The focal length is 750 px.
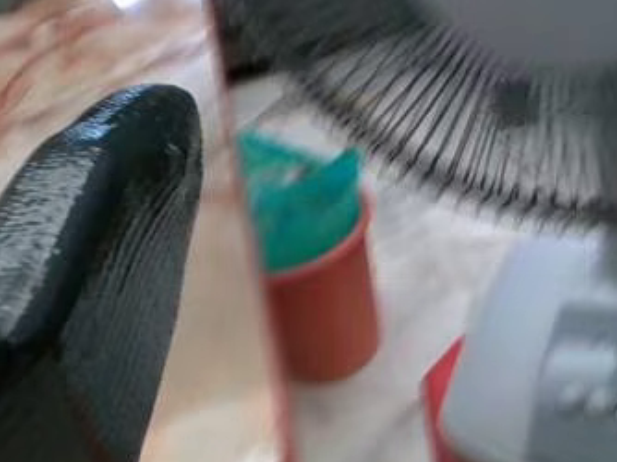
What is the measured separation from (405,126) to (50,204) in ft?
0.86

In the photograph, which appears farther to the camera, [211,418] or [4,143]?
[4,143]

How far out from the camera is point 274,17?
307 mm

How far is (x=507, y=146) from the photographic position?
1.008 feet

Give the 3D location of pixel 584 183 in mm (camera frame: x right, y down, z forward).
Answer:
(114, -19, 302)

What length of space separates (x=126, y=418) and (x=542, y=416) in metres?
0.45

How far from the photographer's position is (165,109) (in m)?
0.09

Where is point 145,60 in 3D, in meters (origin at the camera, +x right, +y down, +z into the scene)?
(-0.103, -0.107, 0.474)

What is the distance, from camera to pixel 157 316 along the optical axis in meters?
0.08

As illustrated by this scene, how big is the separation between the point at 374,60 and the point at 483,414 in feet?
0.98

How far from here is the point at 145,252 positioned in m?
0.08

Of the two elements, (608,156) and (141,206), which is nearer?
(141,206)

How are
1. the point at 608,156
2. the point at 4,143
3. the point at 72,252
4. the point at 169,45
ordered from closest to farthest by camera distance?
the point at 72,252, the point at 608,156, the point at 4,143, the point at 169,45

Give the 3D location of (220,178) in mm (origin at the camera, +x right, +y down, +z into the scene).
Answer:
(-37, -22, 318)

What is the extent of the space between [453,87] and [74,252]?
0.832 feet

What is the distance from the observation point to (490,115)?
29.9 centimetres

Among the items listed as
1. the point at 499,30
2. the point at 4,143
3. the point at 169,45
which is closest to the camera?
the point at 499,30

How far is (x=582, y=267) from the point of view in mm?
552

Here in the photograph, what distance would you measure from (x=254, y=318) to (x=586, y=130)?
0.483 ft

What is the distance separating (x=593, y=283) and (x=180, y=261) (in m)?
0.50

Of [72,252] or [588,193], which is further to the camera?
[588,193]

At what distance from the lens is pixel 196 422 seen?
0.705ft

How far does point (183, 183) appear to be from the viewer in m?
0.09
